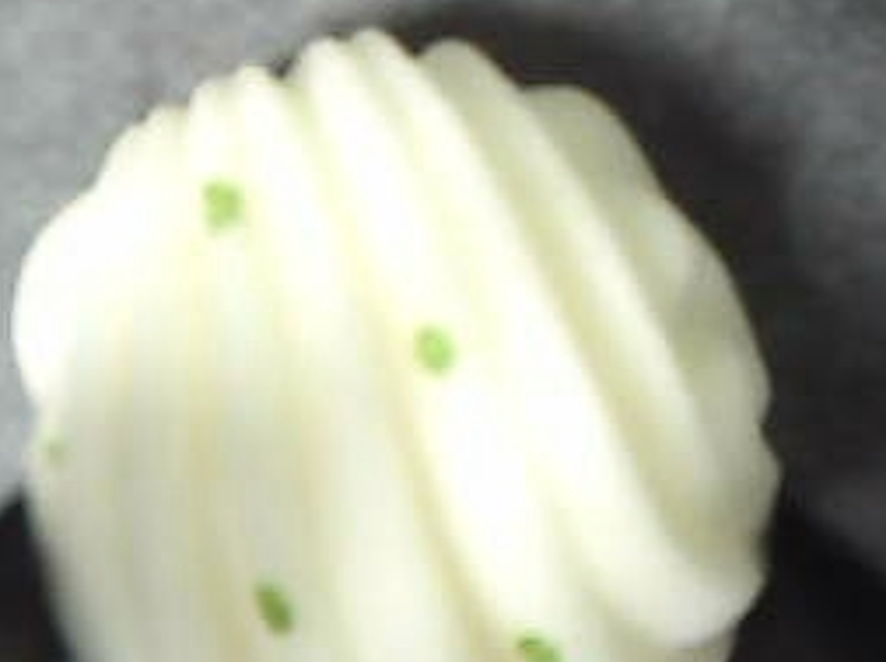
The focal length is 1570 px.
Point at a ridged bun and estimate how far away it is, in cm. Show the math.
Position in the image: (393, 352)
Edge pixels: (56, 587), (750, 333)
Span in pixels = sqrt((750 - 56)^2 + (587 - 333)^2) = 739 px
True span: about 4.7 cm
Distance = focal length * true span / span in pixels = 1570 * 4.7 / 739 = 10.0 cm
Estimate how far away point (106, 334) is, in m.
0.10
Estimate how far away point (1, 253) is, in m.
0.13
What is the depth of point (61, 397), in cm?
10.2
